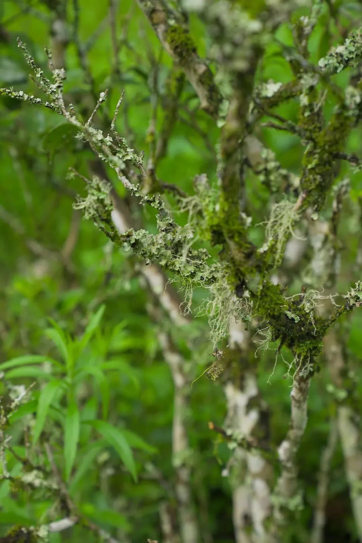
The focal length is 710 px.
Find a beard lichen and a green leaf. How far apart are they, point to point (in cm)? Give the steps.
Beard lichen: pixel (217, 301), depth ≈ 75.6 cm
Green leaf: pixel (70, 437), depth ≈ 88.8 cm
Gap in the image plane ≈ 25.0 cm
Depth gap = 88.8 - 75.6 = 13.2 cm
Total distance = √(gap in the image plane² + depth gap²) = √(25.0² + 13.2²) = 28.3 cm
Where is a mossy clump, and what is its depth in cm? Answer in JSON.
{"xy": [180, 43], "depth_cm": 79.4}
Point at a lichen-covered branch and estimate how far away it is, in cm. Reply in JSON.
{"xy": [289, 454], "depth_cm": 89.9}
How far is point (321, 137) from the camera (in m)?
0.782
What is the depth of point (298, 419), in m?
0.832
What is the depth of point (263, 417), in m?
1.009
